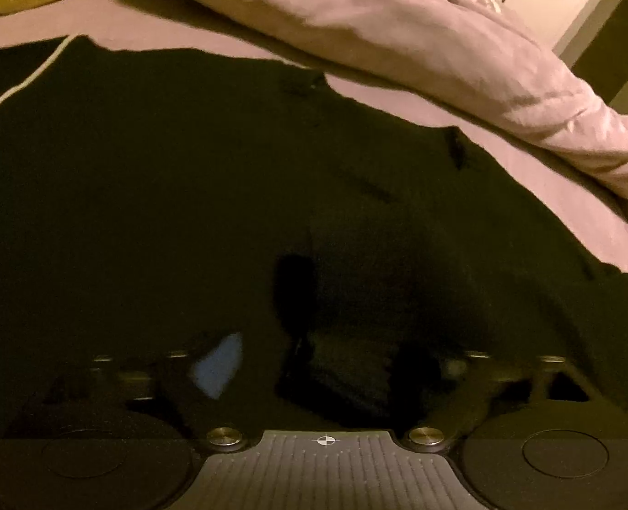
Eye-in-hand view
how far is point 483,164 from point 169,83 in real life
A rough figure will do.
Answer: Approximately 0.28 meters
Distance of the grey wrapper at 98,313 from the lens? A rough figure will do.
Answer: The camera can't see the grey wrapper from here.
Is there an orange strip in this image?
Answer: No
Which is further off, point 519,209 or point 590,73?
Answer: Point 590,73
